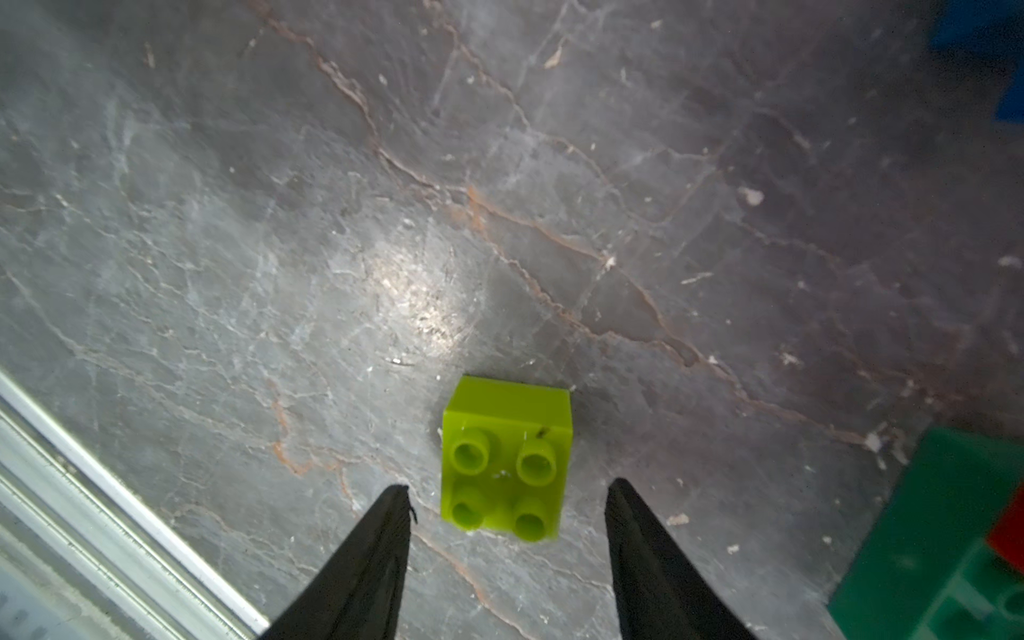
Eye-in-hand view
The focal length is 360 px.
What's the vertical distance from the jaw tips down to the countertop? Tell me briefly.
The tips are 1.7 cm up.
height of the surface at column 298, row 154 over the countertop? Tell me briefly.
Its height is 0.0 cm.
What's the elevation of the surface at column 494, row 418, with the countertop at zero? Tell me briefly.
It's 1.9 cm up.
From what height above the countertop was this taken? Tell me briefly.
The camera is at 9.3 cm.
